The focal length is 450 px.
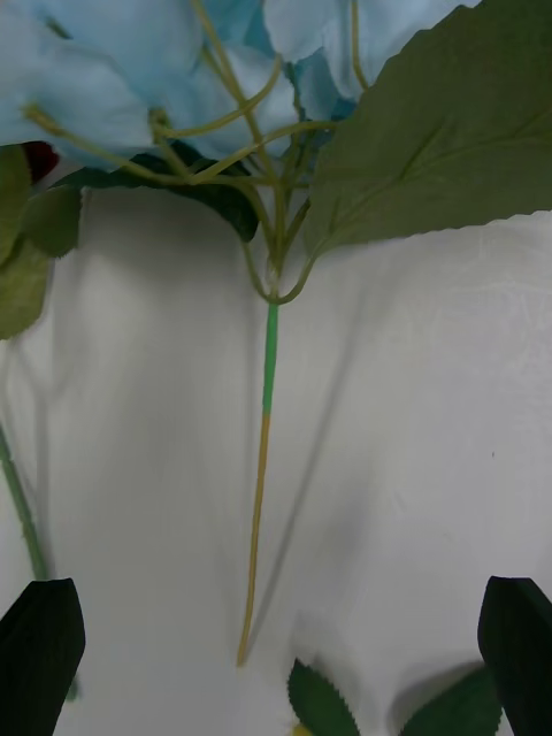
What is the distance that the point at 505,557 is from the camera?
17.5cm

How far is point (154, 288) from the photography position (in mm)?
193

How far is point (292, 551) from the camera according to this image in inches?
7.61

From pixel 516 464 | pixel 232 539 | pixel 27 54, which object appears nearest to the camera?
pixel 27 54

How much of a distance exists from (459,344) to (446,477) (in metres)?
0.052

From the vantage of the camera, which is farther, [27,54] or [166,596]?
[166,596]

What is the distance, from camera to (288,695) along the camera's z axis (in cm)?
20.1

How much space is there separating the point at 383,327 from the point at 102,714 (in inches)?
9.22

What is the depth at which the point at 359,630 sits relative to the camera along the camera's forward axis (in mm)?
191

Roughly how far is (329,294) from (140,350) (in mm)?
85

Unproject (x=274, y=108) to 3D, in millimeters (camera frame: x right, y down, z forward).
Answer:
(1, -63, 109)

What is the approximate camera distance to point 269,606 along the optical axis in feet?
0.651

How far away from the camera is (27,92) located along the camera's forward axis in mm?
96

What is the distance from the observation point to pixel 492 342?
0.167 metres

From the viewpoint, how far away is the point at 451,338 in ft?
0.558

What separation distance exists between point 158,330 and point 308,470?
8.7cm

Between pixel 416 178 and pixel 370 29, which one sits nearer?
pixel 370 29

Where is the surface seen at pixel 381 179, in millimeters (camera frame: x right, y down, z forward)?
(31, -54, 128)

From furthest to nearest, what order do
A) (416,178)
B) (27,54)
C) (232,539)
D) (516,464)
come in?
(232,539) → (516,464) → (416,178) → (27,54)

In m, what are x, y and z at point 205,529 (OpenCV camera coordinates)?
(-0.029, 0.071, 0.201)

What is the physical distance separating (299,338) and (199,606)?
0.131 meters

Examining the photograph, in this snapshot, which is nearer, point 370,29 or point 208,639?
point 370,29

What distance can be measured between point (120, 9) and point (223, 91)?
2.6 centimetres
